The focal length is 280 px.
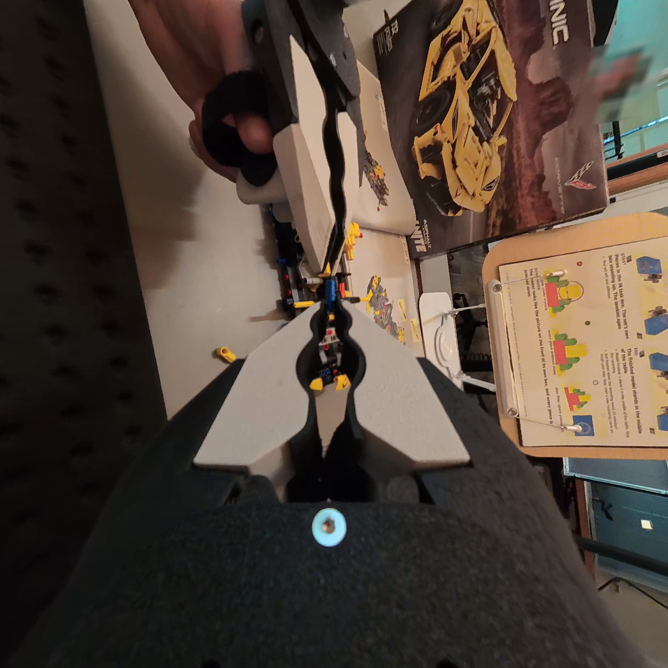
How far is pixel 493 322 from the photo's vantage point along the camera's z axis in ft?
1.422

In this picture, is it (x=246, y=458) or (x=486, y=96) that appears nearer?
(x=246, y=458)

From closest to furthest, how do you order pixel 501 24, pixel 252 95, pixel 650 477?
pixel 252 95 < pixel 501 24 < pixel 650 477

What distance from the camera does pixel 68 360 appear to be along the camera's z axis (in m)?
0.151

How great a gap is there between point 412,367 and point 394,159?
20.20 inches

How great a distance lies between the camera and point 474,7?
1.268ft

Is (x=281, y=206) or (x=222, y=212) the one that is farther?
(x=222, y=212)

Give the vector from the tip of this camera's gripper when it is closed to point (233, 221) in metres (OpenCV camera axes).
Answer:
(-0.092, -0.088, 0.105)

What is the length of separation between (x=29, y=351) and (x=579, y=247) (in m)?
0.585

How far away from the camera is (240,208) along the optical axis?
263 mm

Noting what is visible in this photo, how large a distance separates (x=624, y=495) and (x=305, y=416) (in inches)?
149.46

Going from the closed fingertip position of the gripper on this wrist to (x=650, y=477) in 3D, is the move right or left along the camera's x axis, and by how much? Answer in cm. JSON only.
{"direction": "right", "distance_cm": 112.9}

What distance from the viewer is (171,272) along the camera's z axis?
8.43 inches

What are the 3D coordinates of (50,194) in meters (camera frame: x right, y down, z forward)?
(-0.153, -0.075, 0.152)

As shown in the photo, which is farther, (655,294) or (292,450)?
(655,294)

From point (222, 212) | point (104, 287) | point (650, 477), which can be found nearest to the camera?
point (104, 287)

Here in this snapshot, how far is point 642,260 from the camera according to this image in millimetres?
381

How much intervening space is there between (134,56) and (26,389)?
0.796 ft

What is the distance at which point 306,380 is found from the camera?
10.0 centimetres

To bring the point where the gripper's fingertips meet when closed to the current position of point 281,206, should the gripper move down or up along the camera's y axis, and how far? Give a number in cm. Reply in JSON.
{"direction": "up", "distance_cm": 6.9}

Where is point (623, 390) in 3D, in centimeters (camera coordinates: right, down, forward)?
(40.7, 8.0, 39.4)

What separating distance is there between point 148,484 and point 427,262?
23.42 inches

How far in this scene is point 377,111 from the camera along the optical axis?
467 mm

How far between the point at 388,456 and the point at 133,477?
0.186 ft

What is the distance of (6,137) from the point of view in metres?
0.140

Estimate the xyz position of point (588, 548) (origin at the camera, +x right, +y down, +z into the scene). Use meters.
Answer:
(0.491, 0.415, 0.541)

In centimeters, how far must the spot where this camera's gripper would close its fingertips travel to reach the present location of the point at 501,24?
50.5
